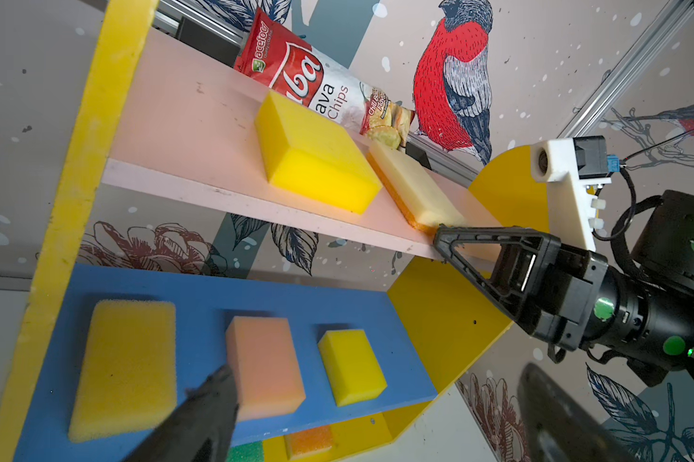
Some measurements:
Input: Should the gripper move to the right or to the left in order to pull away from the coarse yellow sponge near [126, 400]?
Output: right
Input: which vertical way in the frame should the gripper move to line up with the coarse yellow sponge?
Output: down
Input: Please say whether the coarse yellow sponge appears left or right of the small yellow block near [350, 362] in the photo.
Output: left
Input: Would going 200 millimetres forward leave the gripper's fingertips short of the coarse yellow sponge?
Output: no
